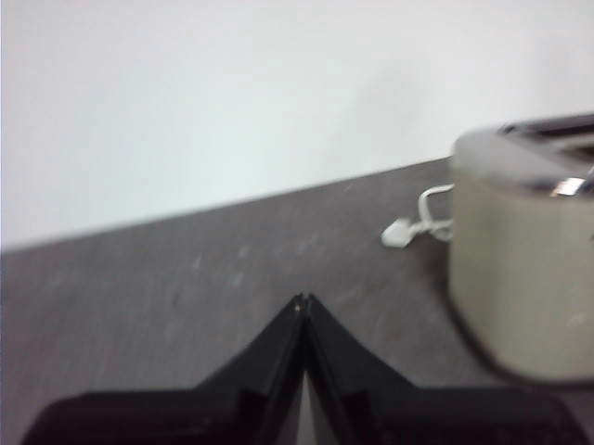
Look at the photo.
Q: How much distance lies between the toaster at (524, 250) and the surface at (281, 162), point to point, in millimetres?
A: 504
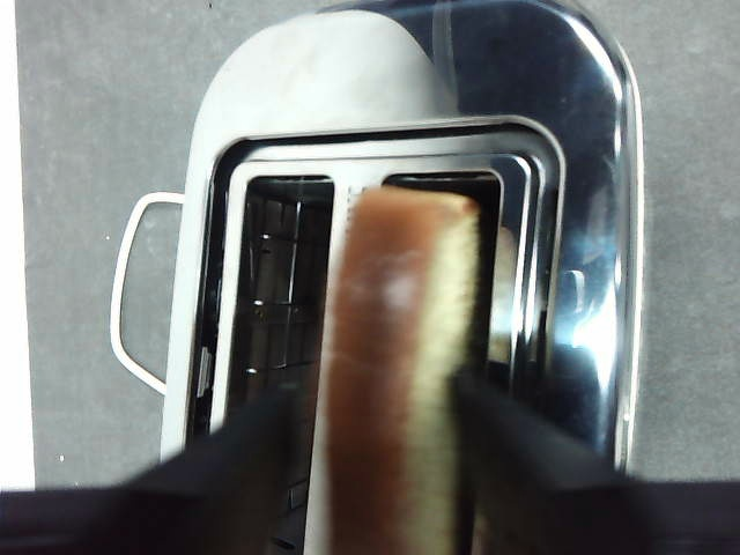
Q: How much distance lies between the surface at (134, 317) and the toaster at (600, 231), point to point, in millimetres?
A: 446
